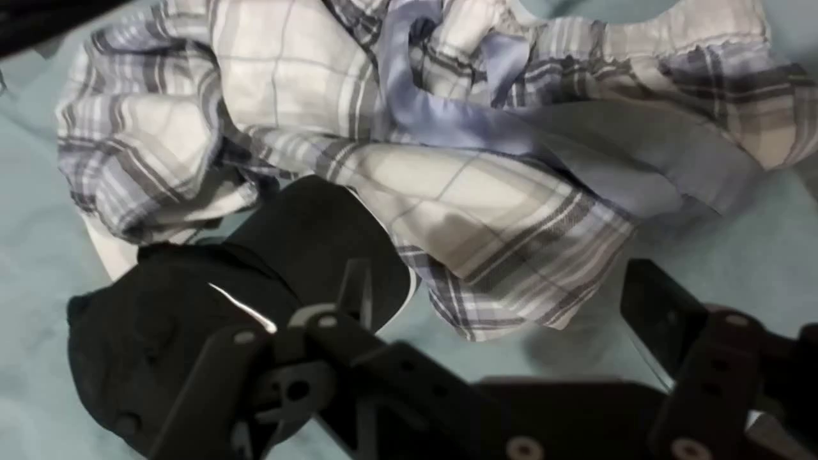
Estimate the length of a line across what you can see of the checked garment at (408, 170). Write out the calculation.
Physical size ≈ 43.0 cm
Endpoints: (62, 170), (765, 170)
Size in the image = 765 − 62 = 703 px
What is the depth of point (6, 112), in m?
0.376
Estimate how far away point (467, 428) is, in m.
0.073
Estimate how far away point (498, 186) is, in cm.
23.5
